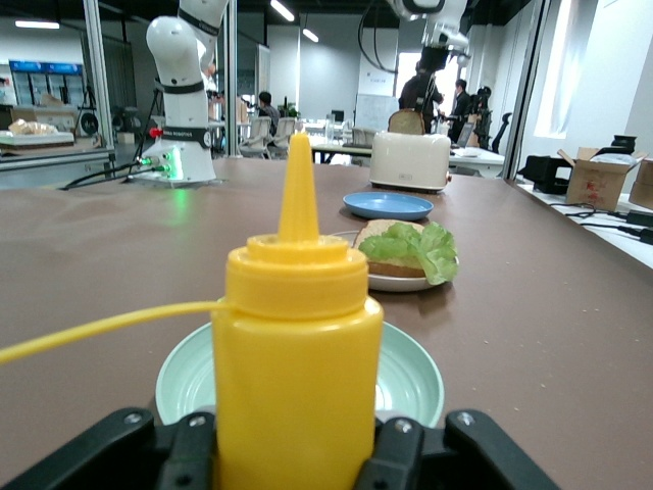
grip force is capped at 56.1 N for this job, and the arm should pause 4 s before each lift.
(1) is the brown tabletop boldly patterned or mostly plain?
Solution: mostly plain
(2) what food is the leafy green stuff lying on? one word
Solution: bread
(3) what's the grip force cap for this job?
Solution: 56.1 N
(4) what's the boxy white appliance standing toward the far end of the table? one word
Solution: toaster
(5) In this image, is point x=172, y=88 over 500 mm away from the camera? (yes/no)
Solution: Yes.
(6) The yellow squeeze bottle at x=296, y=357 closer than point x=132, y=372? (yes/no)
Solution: Yes.
